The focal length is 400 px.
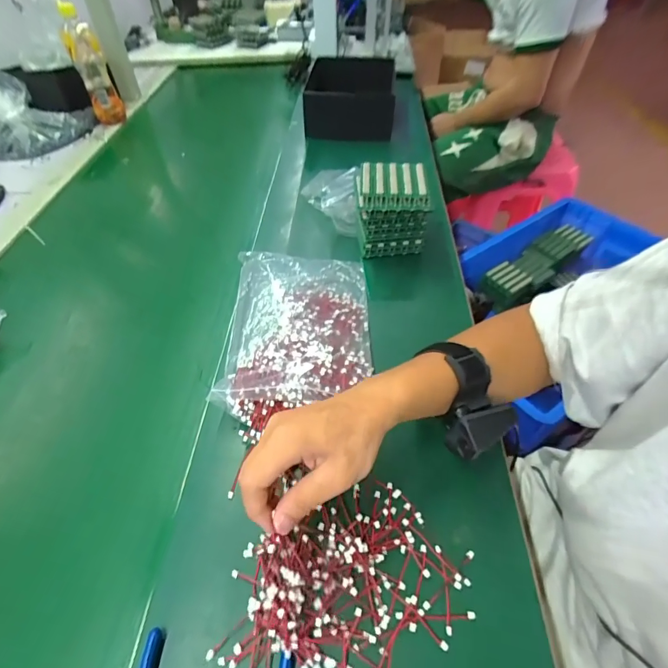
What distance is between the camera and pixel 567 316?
0.339 metres

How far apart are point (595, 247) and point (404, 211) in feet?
2.764

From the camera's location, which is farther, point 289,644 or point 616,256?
point 616,256

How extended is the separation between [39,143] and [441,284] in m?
0.898

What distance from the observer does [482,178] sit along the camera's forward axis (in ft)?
4.094

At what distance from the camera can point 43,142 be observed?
0.845 m

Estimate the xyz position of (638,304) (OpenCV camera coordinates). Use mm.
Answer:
(212, -21, 285)

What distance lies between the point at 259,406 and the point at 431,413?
0.165 meters

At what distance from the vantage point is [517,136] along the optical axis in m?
1.168

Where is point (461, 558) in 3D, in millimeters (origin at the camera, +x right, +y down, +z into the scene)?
(102, 180, 326)

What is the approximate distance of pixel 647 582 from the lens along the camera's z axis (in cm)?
28.1

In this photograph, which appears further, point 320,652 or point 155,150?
point 155,150

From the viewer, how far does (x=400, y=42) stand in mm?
1175

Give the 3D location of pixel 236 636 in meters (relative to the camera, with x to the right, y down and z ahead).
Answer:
(-0.071, 0.218, 0.291)

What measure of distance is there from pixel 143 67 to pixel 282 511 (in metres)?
1.525

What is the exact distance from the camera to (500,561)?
0.322 m

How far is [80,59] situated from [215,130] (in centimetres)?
63.9

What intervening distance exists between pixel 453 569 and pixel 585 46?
4.969 feet

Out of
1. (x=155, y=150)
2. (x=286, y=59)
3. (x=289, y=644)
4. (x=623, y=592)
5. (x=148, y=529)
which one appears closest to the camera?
(x=289, y=644)

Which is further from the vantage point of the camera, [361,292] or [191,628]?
[361,292]

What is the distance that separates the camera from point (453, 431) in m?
0.329

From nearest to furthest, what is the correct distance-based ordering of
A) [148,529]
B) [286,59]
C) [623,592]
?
1. [623,592]
2. [148,529]
3. [286,59]

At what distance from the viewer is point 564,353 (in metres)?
0.341
